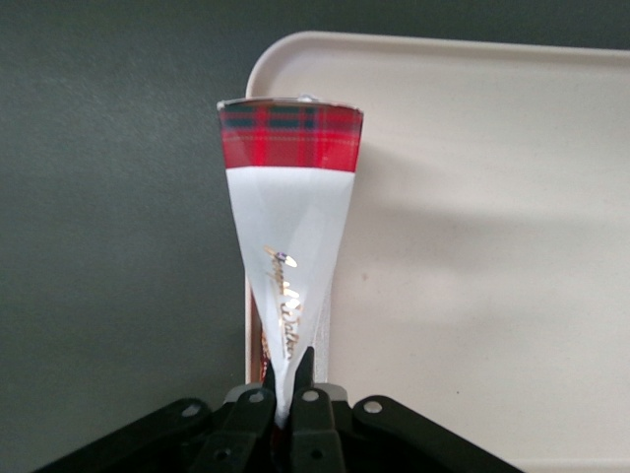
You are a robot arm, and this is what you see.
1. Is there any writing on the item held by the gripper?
Yes, there is writing on it.
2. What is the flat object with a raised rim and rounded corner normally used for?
Holding or carrying items
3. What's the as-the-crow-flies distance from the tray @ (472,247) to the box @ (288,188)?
~5.8 inches
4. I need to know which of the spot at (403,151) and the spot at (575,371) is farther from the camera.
The spot at (575,371) sits farther back.
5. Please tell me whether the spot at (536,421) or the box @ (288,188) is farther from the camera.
The spot at (536,421), it's more distant.
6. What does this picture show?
A black gripper holds a white packet with a red plaid band and shiny gold lettering over the edge of a pale tray on a dark surface.
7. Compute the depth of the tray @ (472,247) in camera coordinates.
I'd say 8.9 inches.
